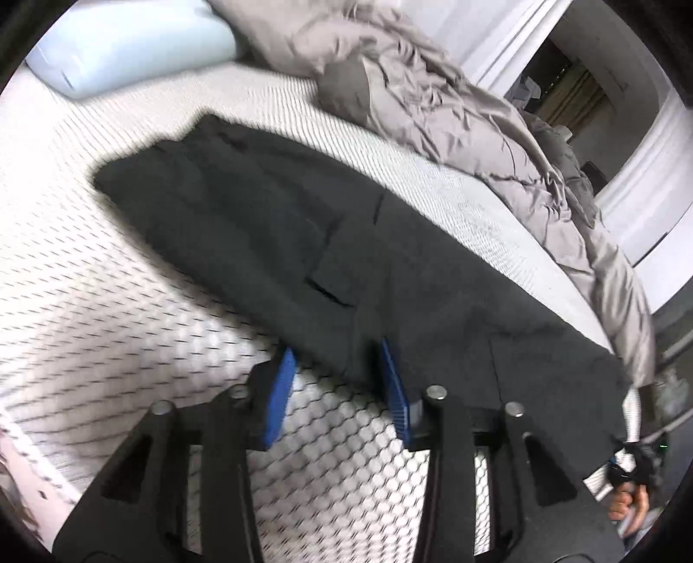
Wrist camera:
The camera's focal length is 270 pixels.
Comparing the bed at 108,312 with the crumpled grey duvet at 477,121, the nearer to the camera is the bed.
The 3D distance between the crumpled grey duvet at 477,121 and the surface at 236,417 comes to 799 millimeters.
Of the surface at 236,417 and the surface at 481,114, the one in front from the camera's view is the surface at 236,417.
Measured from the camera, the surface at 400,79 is 494 millimeters away.
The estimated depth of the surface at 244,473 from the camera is 48 millimeters.
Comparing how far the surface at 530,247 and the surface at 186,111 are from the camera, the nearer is the surface at 186,111.
